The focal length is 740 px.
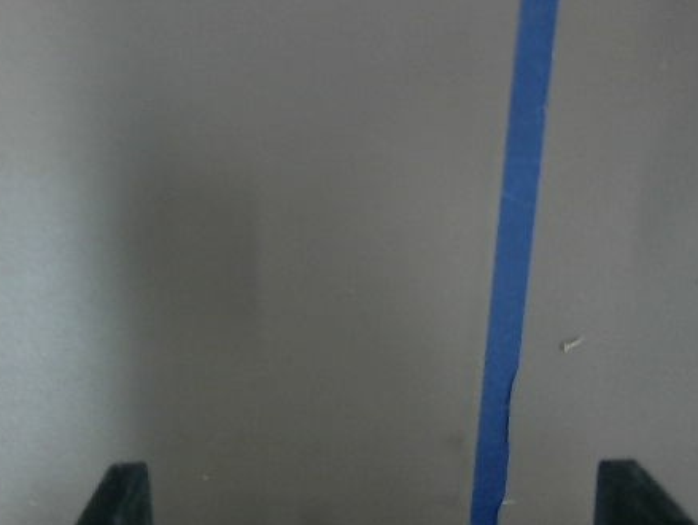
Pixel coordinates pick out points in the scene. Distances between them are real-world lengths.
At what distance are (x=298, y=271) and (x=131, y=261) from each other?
0.047m

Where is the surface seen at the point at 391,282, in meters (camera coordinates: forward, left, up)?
(0.209, -0.012, -0.006)

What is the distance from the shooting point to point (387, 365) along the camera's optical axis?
0.215m

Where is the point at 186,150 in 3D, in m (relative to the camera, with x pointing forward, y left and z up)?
(0.201, 0.044, 0.030)

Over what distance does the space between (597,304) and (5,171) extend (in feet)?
0.552

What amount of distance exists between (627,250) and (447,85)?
67 millimetres

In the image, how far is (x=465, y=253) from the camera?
20.7cm

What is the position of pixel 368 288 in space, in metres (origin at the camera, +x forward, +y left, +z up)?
(0.210, -0.005, -0.007)

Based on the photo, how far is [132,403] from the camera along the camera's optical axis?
21.8cm

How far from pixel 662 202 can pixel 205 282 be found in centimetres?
12.7

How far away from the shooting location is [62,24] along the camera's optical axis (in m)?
0.193

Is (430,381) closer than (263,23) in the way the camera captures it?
No

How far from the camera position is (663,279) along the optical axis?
0.687ft

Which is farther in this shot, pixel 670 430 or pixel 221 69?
pixel 670 430

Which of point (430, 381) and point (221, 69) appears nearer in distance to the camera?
point (221, 69)

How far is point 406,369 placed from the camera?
0.215 m

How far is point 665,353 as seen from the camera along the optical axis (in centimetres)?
21.4

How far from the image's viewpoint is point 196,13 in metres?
0.193

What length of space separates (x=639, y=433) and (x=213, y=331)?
12.8 cm

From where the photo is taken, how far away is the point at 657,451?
0.221 meters

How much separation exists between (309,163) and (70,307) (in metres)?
0.081
